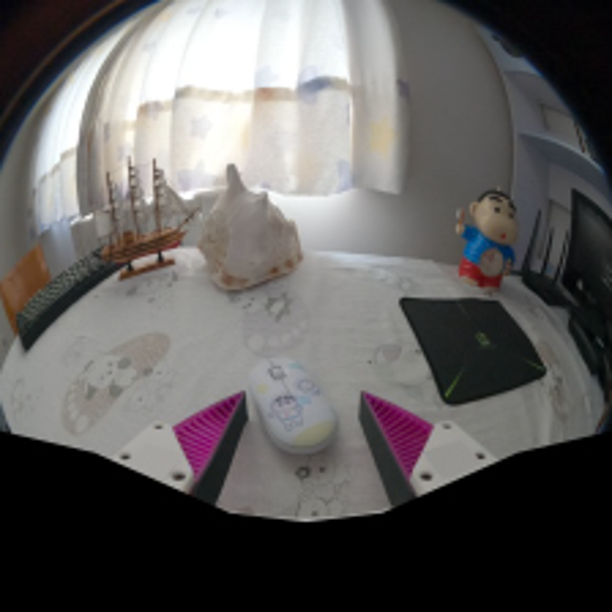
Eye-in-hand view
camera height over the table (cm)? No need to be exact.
19
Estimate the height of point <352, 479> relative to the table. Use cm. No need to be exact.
0
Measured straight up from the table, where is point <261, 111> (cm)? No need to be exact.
34
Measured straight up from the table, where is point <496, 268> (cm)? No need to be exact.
6
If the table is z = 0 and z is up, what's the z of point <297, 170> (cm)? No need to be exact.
16
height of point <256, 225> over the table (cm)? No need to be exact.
10
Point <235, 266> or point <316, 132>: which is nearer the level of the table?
point <235, 266>
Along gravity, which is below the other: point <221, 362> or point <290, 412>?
point <221, 362>
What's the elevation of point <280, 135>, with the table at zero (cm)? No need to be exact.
26
